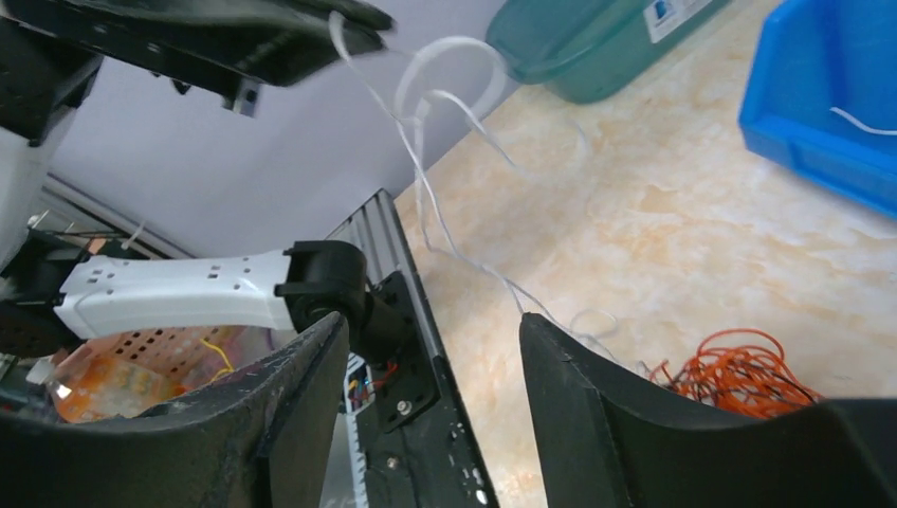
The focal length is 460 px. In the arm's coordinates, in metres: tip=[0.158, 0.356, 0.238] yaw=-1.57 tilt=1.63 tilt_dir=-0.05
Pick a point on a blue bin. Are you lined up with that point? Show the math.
Blue bin: pixel (826, 50)
Where the gripper would land if it went straight down: (656, 499)
Gap right in the image ≈ 0.209 m
Gap up in the image ≈ 0.213 m
Image right, in the arm's axes = (cos(yaw), sin(yaw)) = (cos(-1.57), sin(-1.57)) = (0.001, -1.000)
Image up, in the arm's axes = (-sin(yaw), cos(yaw)) = (1.000, 0.001)
Move = gap right · image right + gap up · image up = 0.209 · (0.001, -1.000) + 0.213 · (1.000, 0.001) = (0.213, -0.209) m
New position = tip + move = (0.158, 0.356) + (0.213, -0.209) = (0.371, 0.147) m
Distance to move = √(0.213² + (-0.209)²) = 0.298 m
Lined up (within 0.02 m)? 0.298 ≥ 0.02, so no
